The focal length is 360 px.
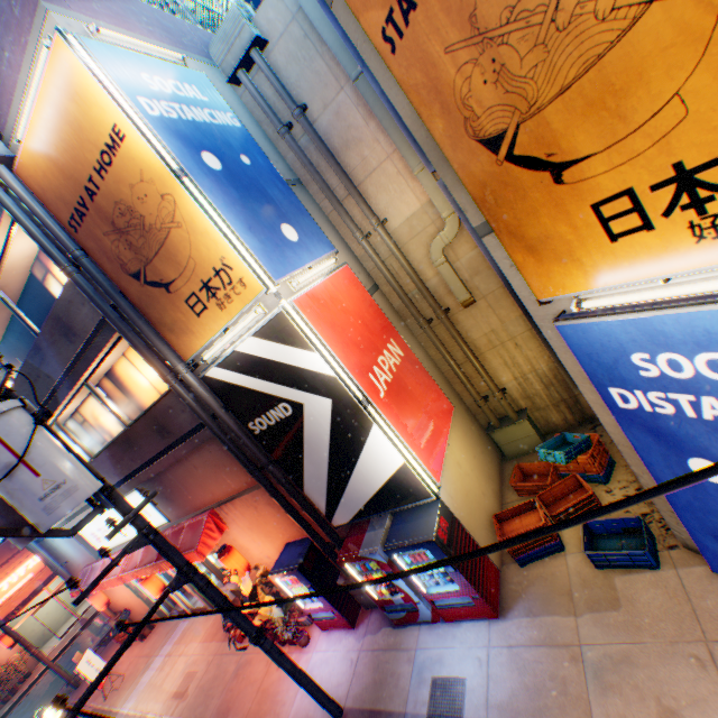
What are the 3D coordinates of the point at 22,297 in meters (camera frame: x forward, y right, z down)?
(9.88, -9.25, -1.68)

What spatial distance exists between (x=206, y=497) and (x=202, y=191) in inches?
317

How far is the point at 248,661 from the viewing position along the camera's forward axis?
9648 mm

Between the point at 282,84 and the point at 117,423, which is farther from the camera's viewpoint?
the point at 117,423

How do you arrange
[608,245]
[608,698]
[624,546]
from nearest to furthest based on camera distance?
[608,245] → [608,698] → [624,546]

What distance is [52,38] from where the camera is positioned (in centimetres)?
510

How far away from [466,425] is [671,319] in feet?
20.9

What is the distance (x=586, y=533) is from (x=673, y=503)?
2.14 meters

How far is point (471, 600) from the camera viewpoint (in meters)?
6.41

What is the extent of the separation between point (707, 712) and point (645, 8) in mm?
6727

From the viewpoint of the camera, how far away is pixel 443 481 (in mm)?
7031

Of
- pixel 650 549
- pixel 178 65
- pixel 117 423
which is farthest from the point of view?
pixel 117 423

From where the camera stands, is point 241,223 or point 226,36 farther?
point 226,36

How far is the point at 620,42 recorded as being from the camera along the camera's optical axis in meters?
2.14

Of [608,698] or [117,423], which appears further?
[117,423]

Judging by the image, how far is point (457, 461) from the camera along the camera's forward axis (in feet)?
25.7

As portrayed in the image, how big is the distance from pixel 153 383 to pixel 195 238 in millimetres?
5613

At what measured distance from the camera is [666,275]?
282 cm

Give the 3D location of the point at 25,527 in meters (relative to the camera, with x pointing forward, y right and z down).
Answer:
(4.86, -4.52, 2.29)

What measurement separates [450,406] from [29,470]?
25.0ft

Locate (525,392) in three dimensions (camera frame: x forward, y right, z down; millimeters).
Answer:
(8992, 4173, 829)

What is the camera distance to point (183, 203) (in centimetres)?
542

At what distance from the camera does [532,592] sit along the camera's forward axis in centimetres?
637
